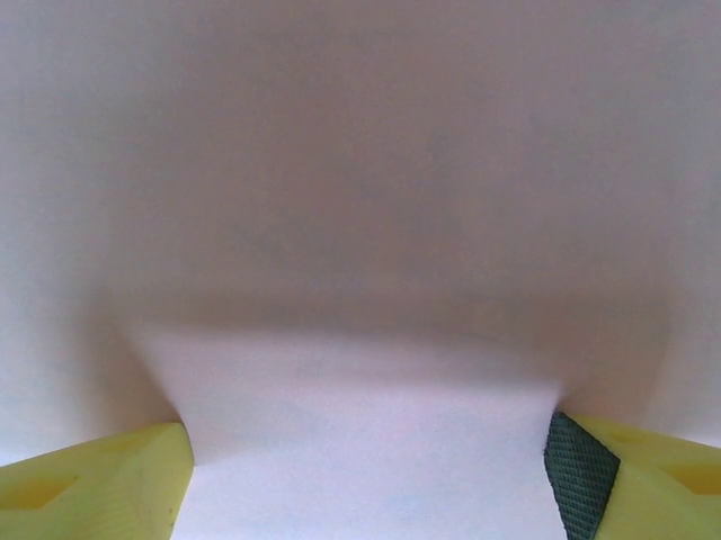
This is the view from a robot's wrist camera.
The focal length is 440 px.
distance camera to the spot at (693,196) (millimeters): 71
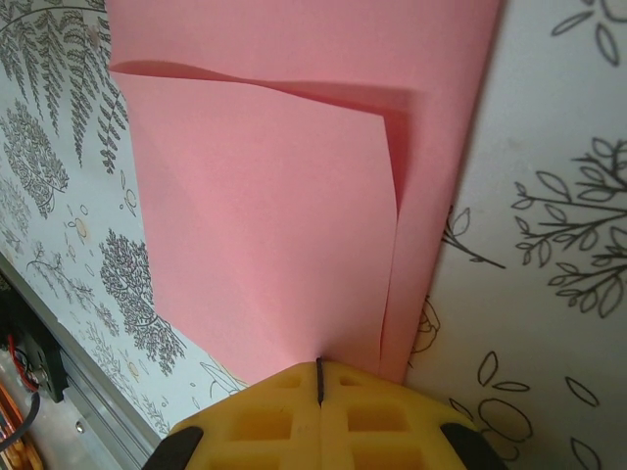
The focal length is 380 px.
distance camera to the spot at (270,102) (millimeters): 75
